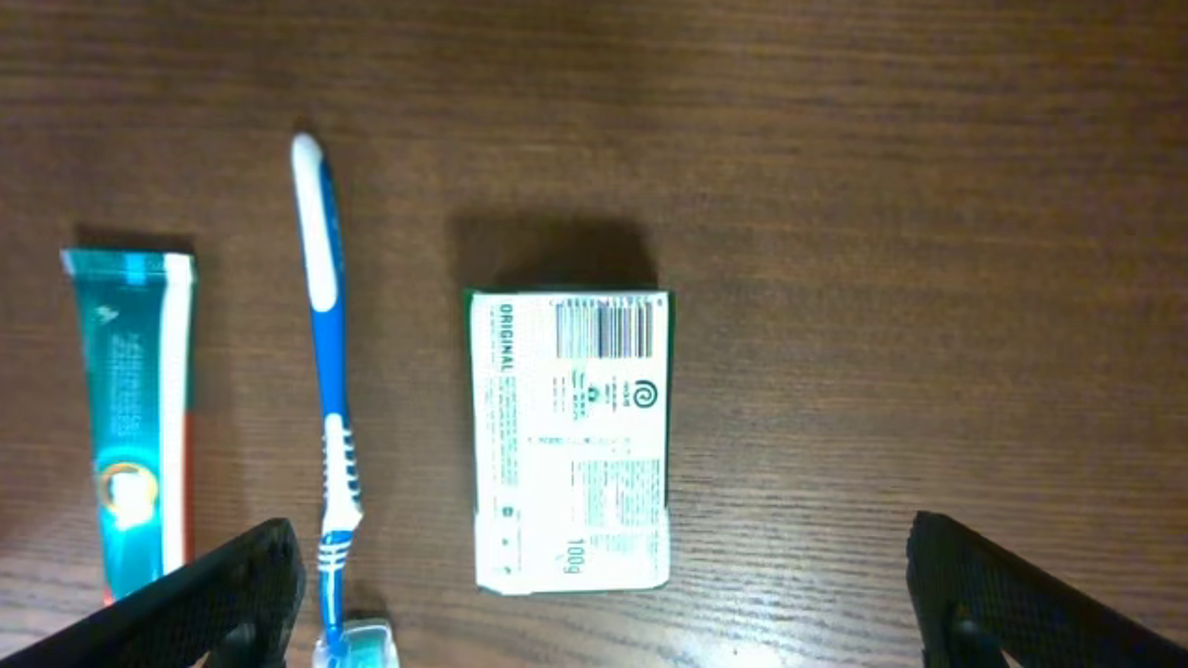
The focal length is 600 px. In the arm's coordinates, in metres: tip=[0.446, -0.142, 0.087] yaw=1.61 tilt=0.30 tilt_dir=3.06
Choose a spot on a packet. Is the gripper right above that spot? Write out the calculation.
Packet: pixel (568, 440)
Where the gripper would land: (580, 425)
Gap right in the picture ≈ -0.003 m
Gap up in the picture ≈ -0.005 m
Picture right, in the arm's axes = (cos(yaw), sin(yaw)) = (cos(1.61), sin(1.61)) = (-0.039, 0.999)
Picture up, in the arm's axes = (-sin(yaw), cos(yaw)) = (-0.999, -0.039)
Move = gap right · picture right + gap up · picture up = -0.003 · (-0.039, 0.999) + (-0.005) · (-0.999, -0.039) = (0.005, -0.003) m
Goal = tip + move = (0.446, -0.142) + (0.005, -0.003) = (0.451, -0.145) m
Distance to move = √(0.005² + (-0.003)²) = 0.006 m
Lined up (within 0.02 m)? 0.006 < 0.02, so yes
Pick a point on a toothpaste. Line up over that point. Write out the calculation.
Toothpaste: pixel (143, 427)
Where the gripper would land: (580, 425)
Gap right in the picture ≈ -0.127 m
Gap up in the picture ≈ -0.005 m
Picture right, in the arm's axes = (cos(yaw), sin(yaw)) = (cos(1.61), sin(1.61)) = (-0.039, 0.999)
Picture up, in the arm's axes = (-sin(yaw), cos(yaw)) = (-0.999, -0.039)
Move = gap right · picture right + gap up · picture up = -0.127 · (-0.039, 0.999) + (-0.005) · (-0.999, -0.039) = (0.010, -0.127) m
Goal = tip + move = (0.446, -0.142) + (0.010, -0.127) = (0.456, -0.269) m
Distance to move = √(0.010² + (-0.127)²) = 0.127 m
Lined up before moving (within 0.02 m)? 0.127 ≥ 0.02, so no
